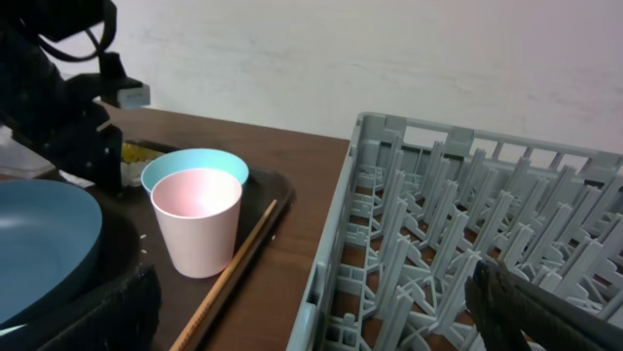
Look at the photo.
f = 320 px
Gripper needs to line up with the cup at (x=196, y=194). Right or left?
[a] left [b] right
[a] left
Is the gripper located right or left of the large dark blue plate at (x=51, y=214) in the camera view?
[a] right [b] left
[a] right
